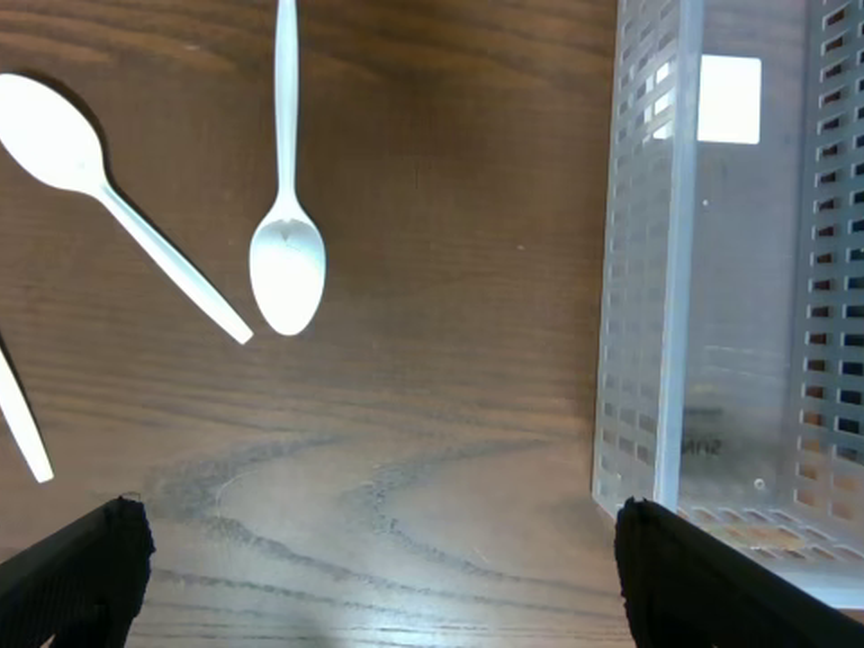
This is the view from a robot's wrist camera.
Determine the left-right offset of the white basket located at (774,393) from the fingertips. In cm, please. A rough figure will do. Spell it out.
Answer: Right twenty-one centimetres
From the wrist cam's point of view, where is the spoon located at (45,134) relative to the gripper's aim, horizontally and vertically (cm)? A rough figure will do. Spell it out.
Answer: Left sixteen centimetres, then up three centimetres
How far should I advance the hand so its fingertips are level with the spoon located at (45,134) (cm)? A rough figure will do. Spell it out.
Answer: Twenty-two centimetres
